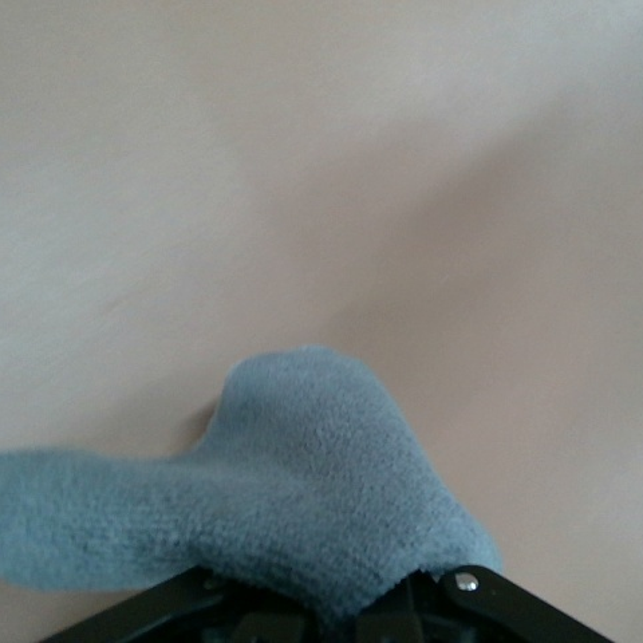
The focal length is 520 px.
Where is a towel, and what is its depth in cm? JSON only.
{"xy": [308, 496], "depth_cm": 12.2}
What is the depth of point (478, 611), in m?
0.100
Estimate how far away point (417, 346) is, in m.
0.378
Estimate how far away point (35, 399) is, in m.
0.250
